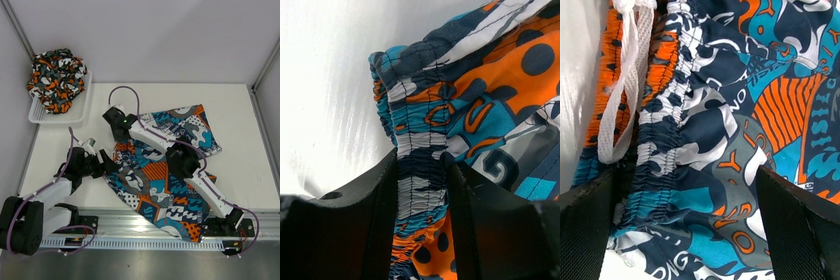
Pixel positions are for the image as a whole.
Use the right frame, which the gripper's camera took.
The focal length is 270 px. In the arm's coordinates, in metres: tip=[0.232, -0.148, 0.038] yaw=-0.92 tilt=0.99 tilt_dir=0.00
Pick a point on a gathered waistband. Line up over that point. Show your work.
Gathered waistband: pixel (666, 131)
Going straight down, the gripper lands at: (683, 171)
Error right in the image ≈ -0.009 m
Error up in the image ≈ 0.023 m
Image right, in the arm's axes = (cos(yaw), sin(yaw)) = (cos(-0.92), sin(-0.92)) = (0.606, -0.796)
Image up, in the arm's axes = (-sin(yaw), cos(yaw)) = (0.796, 0.606)
Move = error right × image right + error up × image up = -0.009 × (0.606, -0.796) + 0.023 × (0.796, 0.606) = (0.013, 0.021) m
Goal = tip + move = (0.232, -0.148) + (0.013, 0.021) = (0.245, -0.127) m
Length of the move = √(0.013² + 0.021²) = 0.025 m
Lined up to begin with (within 0.02 m)? 0.025 ≥ 0.02, so no
